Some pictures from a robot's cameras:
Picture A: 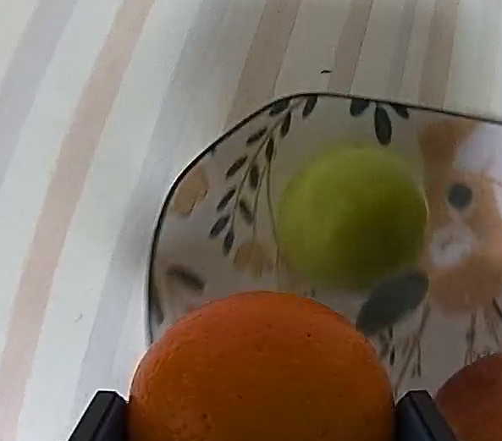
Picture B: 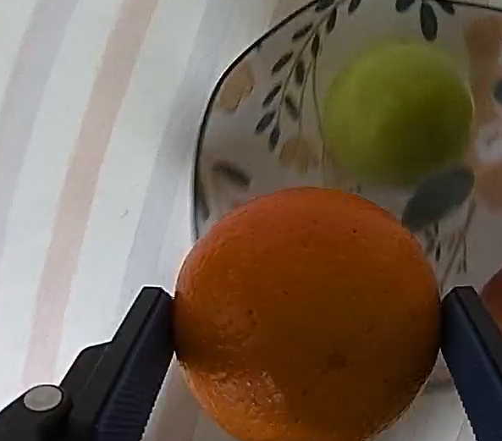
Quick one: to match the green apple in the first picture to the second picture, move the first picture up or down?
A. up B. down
A. up
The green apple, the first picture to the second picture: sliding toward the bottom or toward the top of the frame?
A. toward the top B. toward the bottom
A. toward the top
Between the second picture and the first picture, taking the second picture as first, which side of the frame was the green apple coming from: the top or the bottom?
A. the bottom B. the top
B. the top
